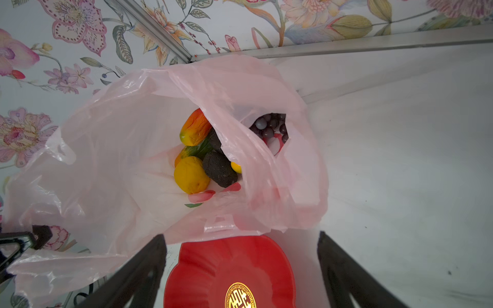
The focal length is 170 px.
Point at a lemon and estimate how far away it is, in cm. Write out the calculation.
Location: (192, 180)
Opposite edges: (182, 159), (198, 192)
Span in the image = √((198 - 182)² + (192 - 159)²) = 37 px
True span ≈ 7.6 cm
Depth = focal length · true span / span in the image = 170 · 7.6 / 37 = 34.9 cm
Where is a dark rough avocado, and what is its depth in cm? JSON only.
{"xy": [216, 165], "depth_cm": 33.4}
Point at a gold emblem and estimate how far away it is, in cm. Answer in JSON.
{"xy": [240, 298], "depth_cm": 27.5}
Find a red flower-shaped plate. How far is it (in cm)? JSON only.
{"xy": [233, 272], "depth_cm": 29.4}
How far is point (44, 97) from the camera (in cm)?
48.2
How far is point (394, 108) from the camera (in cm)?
23.5
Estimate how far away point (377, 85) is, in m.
0.26
